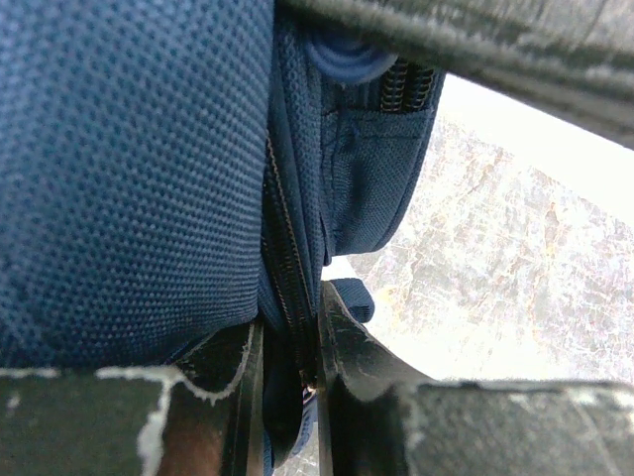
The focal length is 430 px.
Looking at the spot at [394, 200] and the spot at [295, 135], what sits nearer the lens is the spot at [295, 135].
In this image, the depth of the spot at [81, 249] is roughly 7.6 centimetres.
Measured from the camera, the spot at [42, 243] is 7.2 centimetres away.
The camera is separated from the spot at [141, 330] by 8.9 centimetres.
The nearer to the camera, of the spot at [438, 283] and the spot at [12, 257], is the spot at [12, 257].
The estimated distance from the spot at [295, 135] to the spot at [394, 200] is 4.9 centimetres.
